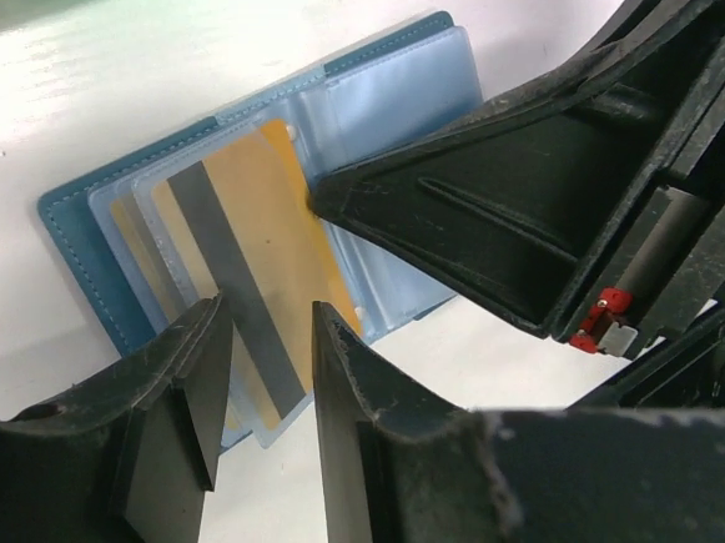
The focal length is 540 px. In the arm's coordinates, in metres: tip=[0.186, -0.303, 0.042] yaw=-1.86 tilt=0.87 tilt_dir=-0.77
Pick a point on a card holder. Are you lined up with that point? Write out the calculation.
Card holder: pixel (397, 88)
Going straight down, the gripper lands at: (234, 292)
Offset right in the picture: about 0.063 m
Offset up in the picture: about 0.068 m
Picture right, in the arm's axes = (cos(yaw), sin(yaw)) = (cos(-1.86), sin(-1.86)) = (-0.285, -0.958)
Picture up, in the arm's axes = (-sin(yaw), cos(yaw)) = (0.958, -0.285)
Move = offset right * picture right + offset up * picture up = 0.063 * (-0.285, -0.958) + 0.068 * (0.958, -0.285) = (0.047, -0.080) m
New position = tip + move = (0.186, -0.303) + (0.047, -0.080) = (0.233, -0.383) m
Distance to move = sqrt(0.047^2 + (-0.080)^2) = 0.093 m
Lined up (within 0.02 m)? 0.093 >= 0.02, so no
